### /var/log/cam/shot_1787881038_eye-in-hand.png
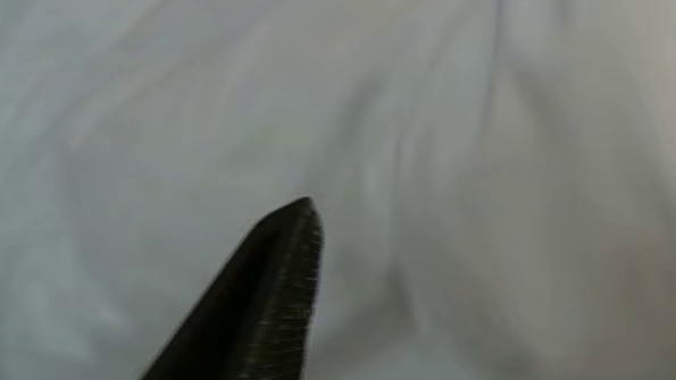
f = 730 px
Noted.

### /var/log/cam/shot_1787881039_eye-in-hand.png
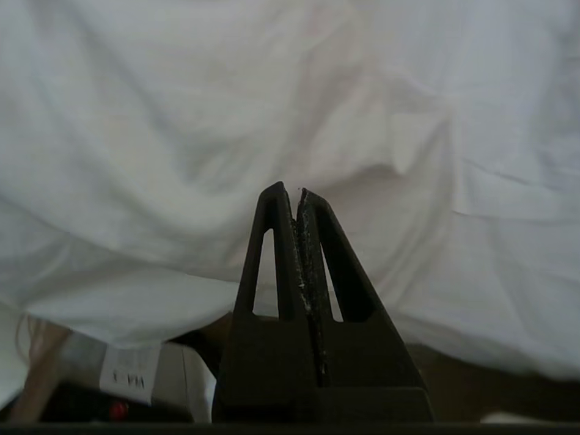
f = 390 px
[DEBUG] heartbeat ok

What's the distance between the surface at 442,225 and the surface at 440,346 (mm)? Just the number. 107
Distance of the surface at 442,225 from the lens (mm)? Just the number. 271
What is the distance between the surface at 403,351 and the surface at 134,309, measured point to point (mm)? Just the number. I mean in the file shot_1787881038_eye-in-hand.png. 163
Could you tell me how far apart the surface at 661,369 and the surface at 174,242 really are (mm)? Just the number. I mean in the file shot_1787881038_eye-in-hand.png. 288
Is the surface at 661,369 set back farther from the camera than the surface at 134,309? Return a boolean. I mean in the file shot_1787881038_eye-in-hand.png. False
